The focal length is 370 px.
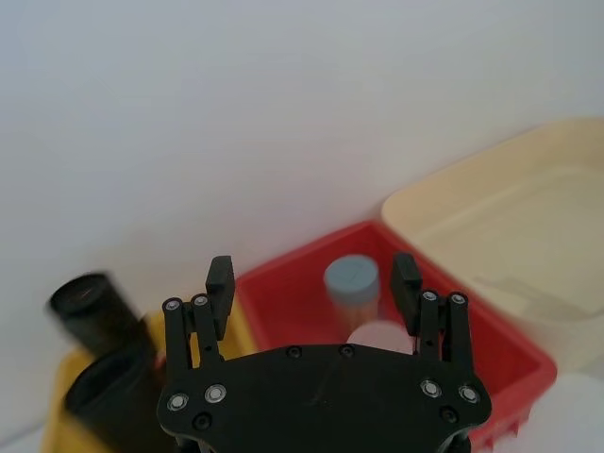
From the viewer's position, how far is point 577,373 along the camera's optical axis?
1.048 feet

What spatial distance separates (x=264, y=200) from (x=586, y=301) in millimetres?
348

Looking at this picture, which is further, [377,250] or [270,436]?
[377,250]

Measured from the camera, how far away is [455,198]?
0.504 m

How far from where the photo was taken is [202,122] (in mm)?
330

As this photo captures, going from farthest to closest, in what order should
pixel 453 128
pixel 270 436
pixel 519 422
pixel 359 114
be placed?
pixel 453 128, pixel 359 114, pixel 519 422, pixel 270 436

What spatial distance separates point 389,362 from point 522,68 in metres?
0.531

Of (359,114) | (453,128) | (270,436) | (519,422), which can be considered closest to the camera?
(270,436)

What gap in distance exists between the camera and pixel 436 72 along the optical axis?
1.404 feet

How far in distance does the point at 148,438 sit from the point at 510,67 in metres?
0.558

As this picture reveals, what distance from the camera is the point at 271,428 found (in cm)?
9.3

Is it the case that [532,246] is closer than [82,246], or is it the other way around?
[82,246]

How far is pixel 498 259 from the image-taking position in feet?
1.458

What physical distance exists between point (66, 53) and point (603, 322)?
437mm

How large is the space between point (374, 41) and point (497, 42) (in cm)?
19.2

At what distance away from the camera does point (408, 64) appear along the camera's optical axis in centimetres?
40.6

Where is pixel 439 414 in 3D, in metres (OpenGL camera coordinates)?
(0.036, -0.048, -0.095)

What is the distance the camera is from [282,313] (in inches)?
17.11

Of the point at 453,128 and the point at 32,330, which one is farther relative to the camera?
the point at 453,128

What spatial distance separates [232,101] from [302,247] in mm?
180

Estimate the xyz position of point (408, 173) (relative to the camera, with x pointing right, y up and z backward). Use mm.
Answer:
(135, 68, -467)

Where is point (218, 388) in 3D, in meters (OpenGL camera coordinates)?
(-0.023, -0.045, -0.104)

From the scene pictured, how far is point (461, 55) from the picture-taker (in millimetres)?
436
